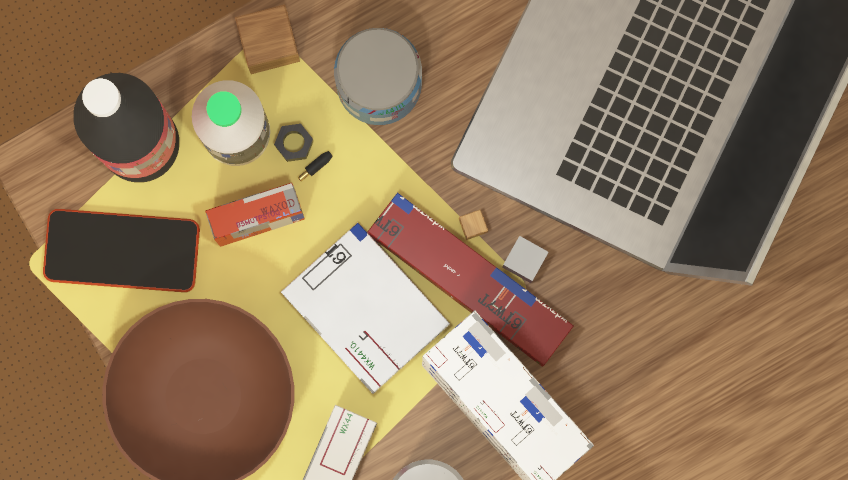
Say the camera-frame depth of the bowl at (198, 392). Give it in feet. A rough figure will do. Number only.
8
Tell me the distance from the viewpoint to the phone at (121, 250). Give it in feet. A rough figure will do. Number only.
8
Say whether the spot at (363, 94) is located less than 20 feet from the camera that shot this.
Yes
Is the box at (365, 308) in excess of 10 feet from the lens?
No
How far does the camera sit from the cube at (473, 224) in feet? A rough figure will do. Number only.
8
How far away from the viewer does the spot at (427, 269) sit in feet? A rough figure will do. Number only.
8
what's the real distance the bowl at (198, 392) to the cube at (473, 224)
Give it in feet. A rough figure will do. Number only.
1
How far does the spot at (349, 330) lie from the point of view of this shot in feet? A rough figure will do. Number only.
8
